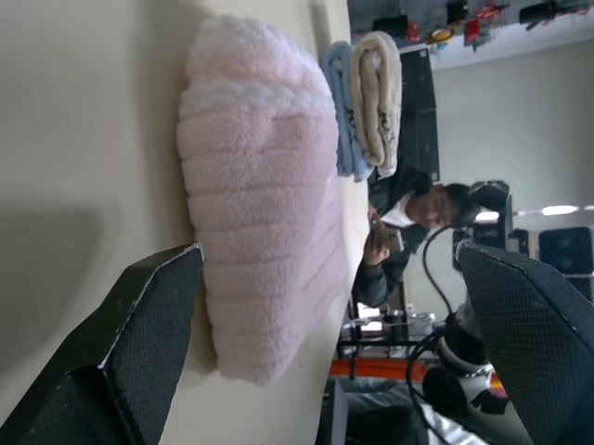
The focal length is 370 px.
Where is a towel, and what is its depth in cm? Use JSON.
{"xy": [258, 130], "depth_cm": 12.1}
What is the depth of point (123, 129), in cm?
10.2
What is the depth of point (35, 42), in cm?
7.8
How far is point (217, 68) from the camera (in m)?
0.123
